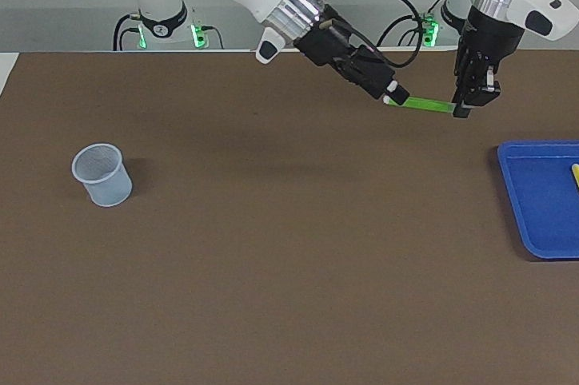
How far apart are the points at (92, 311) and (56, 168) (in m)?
0.331
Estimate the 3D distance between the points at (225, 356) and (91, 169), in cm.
45.6
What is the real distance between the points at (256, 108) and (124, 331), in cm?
53.6
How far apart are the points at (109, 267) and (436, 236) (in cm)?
61.9
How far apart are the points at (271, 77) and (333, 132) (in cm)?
22.2
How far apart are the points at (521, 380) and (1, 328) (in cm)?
88.0
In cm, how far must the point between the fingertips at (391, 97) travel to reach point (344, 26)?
13.5
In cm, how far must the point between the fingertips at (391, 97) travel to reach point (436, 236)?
35.8
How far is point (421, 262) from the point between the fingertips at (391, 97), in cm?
35.9
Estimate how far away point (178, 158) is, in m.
1.049
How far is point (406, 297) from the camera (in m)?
0.885
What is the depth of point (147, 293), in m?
0.880
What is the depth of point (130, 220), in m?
0.964
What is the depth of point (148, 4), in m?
1.228
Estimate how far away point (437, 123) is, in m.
1.117
